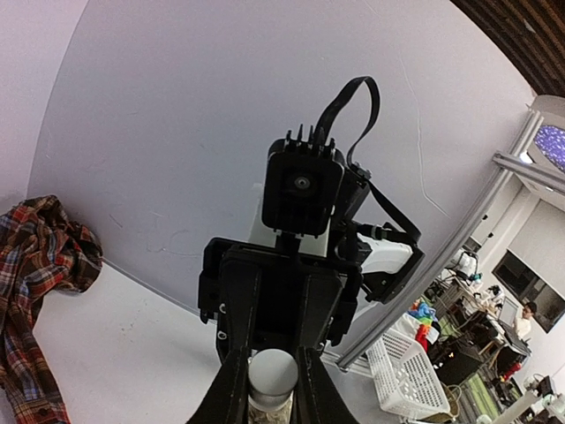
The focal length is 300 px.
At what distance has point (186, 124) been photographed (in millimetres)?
594

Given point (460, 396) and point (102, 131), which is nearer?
point (102, 131)

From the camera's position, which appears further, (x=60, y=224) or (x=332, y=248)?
(x=60, y=224)

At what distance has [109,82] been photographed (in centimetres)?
56.1

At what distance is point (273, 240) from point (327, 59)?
0.47 m

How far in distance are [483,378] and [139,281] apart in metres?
4.24

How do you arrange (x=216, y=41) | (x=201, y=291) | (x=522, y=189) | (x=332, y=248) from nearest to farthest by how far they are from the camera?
(x=201, y=291) < (x=332, y=248) < (x=216, y=41) < (x=522, y=189)

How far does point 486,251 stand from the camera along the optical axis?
14.928 ft

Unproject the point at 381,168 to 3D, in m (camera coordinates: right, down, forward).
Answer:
(0.225, -0.081, 0.606)

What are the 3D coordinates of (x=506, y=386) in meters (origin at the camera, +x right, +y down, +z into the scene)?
(3.130, 2.432, 2.719)

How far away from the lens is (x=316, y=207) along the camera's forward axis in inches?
5.76

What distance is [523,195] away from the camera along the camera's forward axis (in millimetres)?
4230

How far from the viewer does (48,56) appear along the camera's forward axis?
487 millimetres

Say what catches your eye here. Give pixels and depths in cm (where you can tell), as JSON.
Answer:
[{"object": "white basket", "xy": [402, 375]}, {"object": "bunched plaid shirt", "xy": [35, 265], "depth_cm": 44.1}]

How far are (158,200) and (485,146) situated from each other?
2.539ft

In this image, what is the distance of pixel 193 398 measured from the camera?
0.50 meters

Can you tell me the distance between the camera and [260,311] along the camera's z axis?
6.96 inches

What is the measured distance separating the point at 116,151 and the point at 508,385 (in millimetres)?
4913
